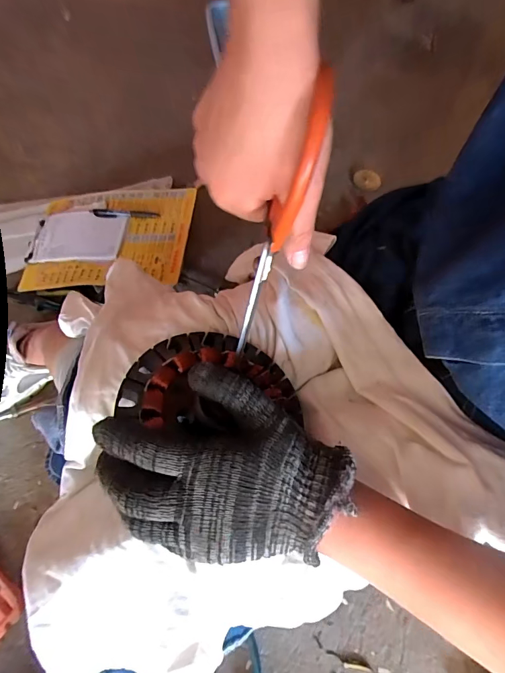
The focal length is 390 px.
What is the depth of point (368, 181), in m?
0.927
